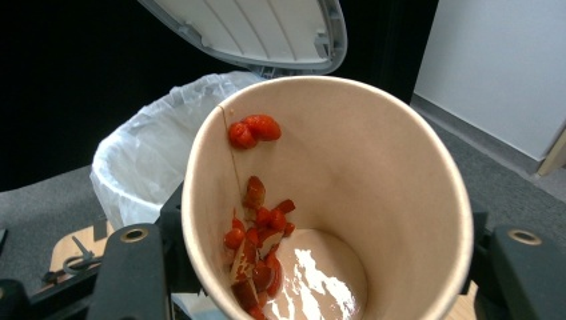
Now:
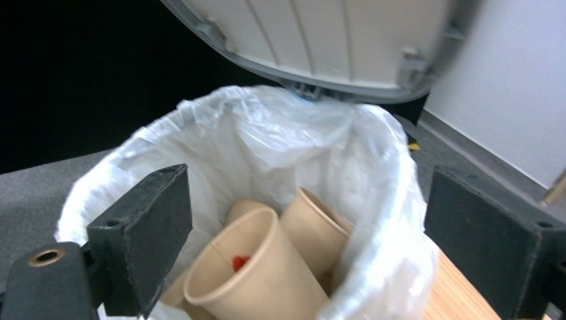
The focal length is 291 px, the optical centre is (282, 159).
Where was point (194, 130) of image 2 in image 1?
[183, 108]
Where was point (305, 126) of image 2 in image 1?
hidden
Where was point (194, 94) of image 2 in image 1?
hidden
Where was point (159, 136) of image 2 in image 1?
[156, 112]
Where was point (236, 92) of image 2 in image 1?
[215, 78]
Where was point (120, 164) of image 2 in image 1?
[130, 131]
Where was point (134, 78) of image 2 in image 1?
[138, 85]
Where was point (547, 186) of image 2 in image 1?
[539, 157]
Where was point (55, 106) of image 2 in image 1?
[69, 116]
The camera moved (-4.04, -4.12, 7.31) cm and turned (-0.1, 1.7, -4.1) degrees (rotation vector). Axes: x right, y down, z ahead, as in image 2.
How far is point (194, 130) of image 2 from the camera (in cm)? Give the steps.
In image 1: (183, 108)
Lens distortion: small
With the camera's turn undone = (183, 108) rotated by (0.1, -1.7, 4.1) degrees = (177, 100)
Disparity in y = 100 - 130 = -30 px
Pixels from centre = 100 - 159 = -59 px
Depth = (focal length * move down - pixels from centre * move ahead) / disparity = (291 * (-4.12) - (-59) * 7.31) / (-30) = (-1198.92 - (-431.29)) / (-30) = -767.63 / (-30) = 25.6 cm
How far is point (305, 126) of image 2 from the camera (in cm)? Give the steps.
In image 1: hidden, so can't triangulate
Depth by eye ~ 24.9 cm
